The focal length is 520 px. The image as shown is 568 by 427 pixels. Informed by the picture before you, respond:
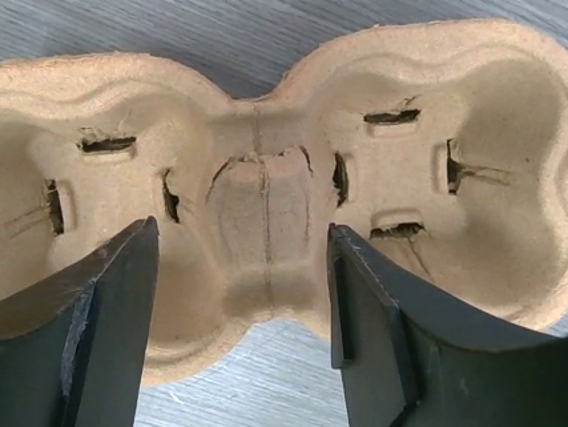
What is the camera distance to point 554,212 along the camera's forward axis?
0.168 metres

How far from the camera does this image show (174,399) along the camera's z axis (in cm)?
24.8

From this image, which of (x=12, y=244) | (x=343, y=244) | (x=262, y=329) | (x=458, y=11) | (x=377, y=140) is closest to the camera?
(x=343, y=244)

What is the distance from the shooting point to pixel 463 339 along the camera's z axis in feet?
0.230

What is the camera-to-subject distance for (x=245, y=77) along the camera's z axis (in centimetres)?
21.5

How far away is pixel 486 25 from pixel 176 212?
0.121 meters

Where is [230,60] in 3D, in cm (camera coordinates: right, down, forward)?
(-2.2, -6.4, 21.2)

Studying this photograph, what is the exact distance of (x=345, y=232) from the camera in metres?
0.137

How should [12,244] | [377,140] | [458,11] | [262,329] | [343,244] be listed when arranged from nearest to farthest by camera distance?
[343,244]
[12,244]
[377,140]
[458,11]
[262,329]

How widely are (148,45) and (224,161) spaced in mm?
84

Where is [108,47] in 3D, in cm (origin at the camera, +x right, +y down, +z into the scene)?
(-7.2, -6.8, 20.5)

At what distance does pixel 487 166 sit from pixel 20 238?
0.163 metres

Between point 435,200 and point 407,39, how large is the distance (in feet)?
0.245

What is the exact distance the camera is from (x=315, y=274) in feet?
0.549

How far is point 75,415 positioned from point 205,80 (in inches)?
3.84

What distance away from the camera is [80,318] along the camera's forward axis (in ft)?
0.270

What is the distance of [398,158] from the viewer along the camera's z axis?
0.197m

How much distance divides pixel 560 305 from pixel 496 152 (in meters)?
0.053

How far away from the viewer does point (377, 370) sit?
94 mm

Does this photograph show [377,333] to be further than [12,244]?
No

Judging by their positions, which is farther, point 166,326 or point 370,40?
point 166,326

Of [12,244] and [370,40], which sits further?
[12,244]

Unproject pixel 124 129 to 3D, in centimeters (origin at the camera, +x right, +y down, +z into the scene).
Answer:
(-5.5, -2.9, 17.4)
